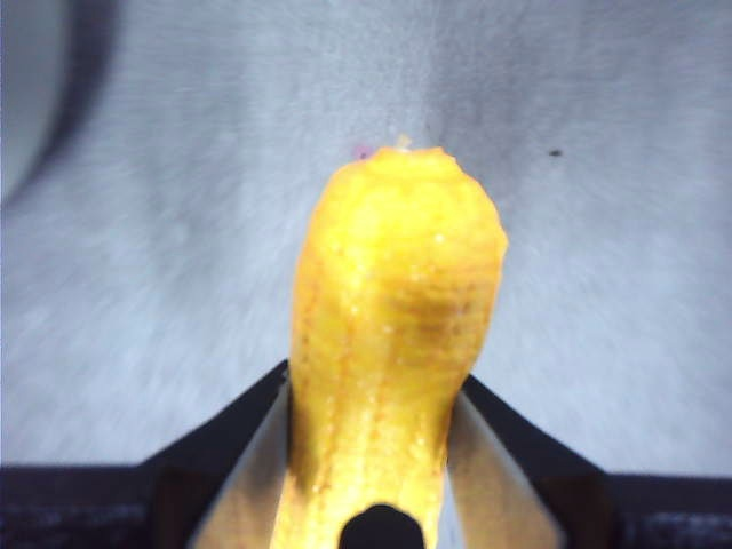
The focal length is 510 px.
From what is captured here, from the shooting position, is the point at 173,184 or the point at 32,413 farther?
the point at 32,413

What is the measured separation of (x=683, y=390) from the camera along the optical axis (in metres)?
0.258

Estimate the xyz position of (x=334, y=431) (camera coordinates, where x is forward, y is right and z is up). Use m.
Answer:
(0.111, -0.009, -0.034)

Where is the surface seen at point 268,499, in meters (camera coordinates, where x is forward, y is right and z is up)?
(0.108, -0.022, -0.047)

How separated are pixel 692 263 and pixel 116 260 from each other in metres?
0.284

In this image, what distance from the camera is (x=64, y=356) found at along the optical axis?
10.80 inches

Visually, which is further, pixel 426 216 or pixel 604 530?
pixel 426 216

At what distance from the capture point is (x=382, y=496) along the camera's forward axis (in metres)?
0.115

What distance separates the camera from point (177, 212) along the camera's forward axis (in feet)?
0.844

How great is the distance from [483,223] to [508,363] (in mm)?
174

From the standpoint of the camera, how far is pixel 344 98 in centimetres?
24.3

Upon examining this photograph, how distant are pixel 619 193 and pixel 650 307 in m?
0.058

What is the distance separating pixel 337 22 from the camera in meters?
0.237

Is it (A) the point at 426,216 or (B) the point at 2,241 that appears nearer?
(A) the point at 426,216

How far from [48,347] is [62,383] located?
0.069ft

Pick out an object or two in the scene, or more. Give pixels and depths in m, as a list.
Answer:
- corn [395,332]: 0.102 m

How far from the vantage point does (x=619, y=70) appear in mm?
234

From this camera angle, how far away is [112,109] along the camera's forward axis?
0.819ft
